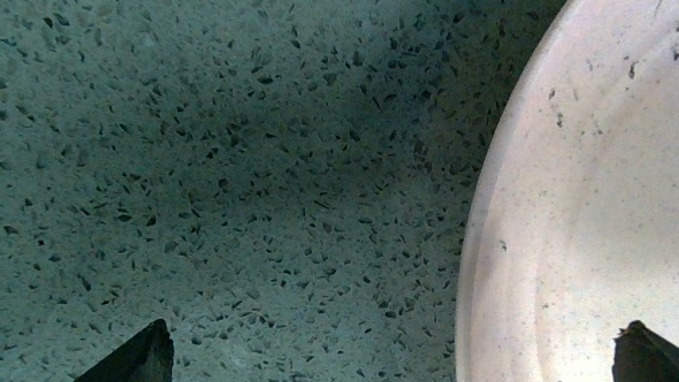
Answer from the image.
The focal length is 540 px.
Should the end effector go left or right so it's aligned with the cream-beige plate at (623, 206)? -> right
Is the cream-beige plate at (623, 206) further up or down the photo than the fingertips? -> up
